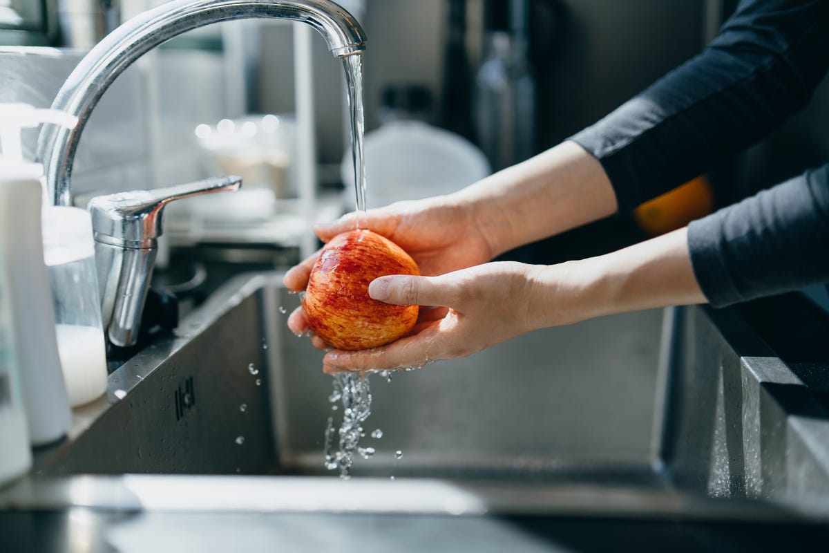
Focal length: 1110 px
The sink basin at pixel (415,413) is how far from the camera? A rough figure will do. Don't use digits.
Eighty-six centimetres.
Do you know how wide the red apple is? A rough figure will do. Don't use digits.
Seven centimetres.
what is distance of the red apple to the camera
A rough figure will do. Don't use digits.
Sixty-six centimetres.
Report the point-to-point distance between the red apple at pixel (351,295) and the faucet lever at pixel (134,249). A rough figure will do. Don't use digits.
Thirteen centimetres.
I'd like the distance from the camera to the clear glass jar. A rough figure will do. Don't use digits.
Sixty centimetres.
Tell me the distance between the clear glass jar at pixel (74,301) and the sink basin at pixel (415,413). A rough figure will do. Don't use digits.
Thirty-three centimetres.
